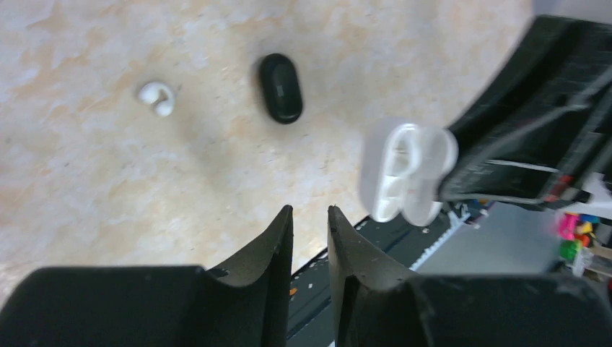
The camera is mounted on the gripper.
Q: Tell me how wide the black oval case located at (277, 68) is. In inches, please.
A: 1.4 inches
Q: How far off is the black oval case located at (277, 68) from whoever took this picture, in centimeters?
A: 28.7 centimeters
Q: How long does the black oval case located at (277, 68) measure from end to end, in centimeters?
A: 6.5 centimeters
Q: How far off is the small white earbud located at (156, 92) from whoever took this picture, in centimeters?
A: 25.6 centimeters
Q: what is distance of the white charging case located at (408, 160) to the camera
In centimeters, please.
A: 17.5 centimeters
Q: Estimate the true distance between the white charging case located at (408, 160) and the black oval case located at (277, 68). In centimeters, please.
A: 16.7 centimeters
